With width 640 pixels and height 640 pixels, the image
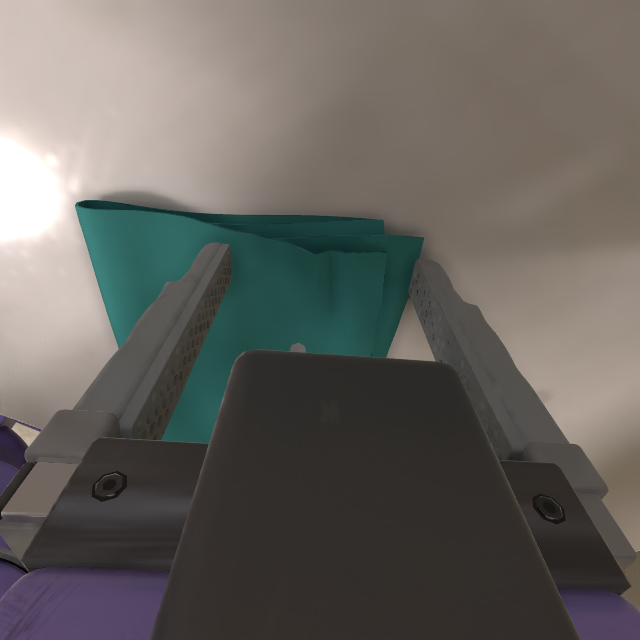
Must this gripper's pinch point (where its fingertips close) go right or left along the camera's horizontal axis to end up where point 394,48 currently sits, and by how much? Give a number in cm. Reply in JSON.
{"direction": "right", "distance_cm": 2.7}

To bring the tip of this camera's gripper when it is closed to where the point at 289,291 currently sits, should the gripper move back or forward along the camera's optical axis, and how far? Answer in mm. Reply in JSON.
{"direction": "forward", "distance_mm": 28}

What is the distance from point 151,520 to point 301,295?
148mm

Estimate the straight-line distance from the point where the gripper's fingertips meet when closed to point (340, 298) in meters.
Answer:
0.03

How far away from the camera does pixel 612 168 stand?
0.16 m

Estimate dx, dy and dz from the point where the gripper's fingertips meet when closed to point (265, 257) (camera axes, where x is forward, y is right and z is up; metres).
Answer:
(0.017, -0.028, 0.008)

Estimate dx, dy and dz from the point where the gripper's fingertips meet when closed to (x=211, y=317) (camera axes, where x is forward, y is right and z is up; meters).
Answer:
(-0.030, -0.041, -0.022)

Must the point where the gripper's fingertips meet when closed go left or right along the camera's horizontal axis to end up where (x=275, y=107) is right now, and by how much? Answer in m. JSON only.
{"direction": "left", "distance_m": 0.019}

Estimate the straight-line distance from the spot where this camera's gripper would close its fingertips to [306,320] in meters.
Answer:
0.04

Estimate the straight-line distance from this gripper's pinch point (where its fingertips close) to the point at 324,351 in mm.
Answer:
63

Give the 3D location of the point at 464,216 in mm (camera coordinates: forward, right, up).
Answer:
(175, 68, 48)

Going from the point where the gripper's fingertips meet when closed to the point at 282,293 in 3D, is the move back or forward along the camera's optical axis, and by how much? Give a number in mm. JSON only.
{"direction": "forward", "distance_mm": 29}

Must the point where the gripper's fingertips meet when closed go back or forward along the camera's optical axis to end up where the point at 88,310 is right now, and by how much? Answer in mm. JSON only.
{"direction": "forward", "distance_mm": 45}

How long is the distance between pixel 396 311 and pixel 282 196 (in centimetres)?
8.3

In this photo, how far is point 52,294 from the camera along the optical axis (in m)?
0.21

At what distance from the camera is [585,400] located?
0.23 metres

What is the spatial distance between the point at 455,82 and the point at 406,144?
0.03 meters

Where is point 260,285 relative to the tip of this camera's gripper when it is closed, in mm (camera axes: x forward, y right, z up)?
(27, -32, -5)

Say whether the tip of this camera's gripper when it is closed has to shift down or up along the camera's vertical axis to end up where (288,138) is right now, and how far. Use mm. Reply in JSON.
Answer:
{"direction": "up", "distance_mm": 55}

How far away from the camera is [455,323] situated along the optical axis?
122mm
